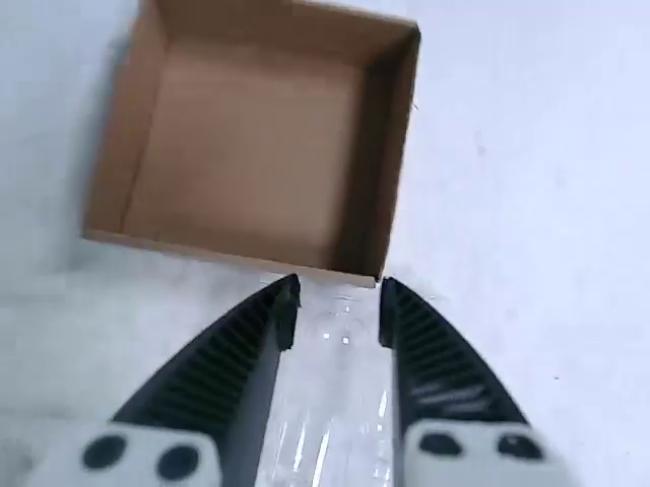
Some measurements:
distance from camera to the point at 286,57?
~301 mm
Does the camera see the point at 503,63 at a greater distance than the point at 360,393?
yep
What's the camera's distance to the box at 255,142?
~302 mm
